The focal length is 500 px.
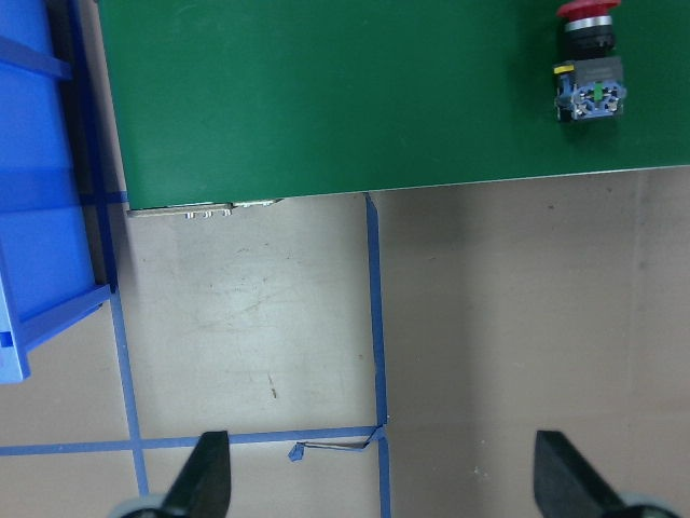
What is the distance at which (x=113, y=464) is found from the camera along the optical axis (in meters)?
0.48

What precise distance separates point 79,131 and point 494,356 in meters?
0.42

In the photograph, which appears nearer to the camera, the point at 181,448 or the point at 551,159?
the point at 551,159

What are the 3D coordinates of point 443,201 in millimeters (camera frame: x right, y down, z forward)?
(83, -50, 441)

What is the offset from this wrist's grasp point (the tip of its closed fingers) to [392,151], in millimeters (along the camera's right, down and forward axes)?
(20, -136, 204)

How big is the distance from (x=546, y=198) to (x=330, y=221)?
0.19m

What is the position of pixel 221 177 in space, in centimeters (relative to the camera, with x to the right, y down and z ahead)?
(-9.4, -5.9, 36.6)

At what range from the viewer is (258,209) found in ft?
1.45

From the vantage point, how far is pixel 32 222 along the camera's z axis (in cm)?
36.5

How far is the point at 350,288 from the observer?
0.46 metres

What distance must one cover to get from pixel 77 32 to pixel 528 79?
14.29 inches

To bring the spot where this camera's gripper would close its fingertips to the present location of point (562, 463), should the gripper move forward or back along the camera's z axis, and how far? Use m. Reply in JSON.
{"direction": "back", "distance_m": 0.034}

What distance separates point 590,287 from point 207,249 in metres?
0.35

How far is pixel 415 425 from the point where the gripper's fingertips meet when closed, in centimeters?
34.1

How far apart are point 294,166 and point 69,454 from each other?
14.44 inches

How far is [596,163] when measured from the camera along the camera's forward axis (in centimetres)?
36.8

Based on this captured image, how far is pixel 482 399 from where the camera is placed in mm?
477

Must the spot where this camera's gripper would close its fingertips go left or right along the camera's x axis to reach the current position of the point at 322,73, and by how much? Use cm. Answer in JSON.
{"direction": "left", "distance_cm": 3.1}

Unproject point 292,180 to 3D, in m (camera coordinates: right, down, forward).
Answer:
(-0.042, -0.057, 0.367)

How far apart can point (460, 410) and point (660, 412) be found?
195mm

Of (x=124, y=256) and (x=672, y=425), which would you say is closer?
(x=124, y=256)

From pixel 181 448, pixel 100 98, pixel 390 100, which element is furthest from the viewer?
pixel 181 448

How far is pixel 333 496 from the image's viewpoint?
494 mm

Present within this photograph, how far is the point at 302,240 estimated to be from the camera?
447 millimetres

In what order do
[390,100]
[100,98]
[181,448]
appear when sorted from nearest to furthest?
[390,100] → [100,98] → [181,448]

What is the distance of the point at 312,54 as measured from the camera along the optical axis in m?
0.35

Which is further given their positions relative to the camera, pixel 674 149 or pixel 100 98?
pixel 100 98
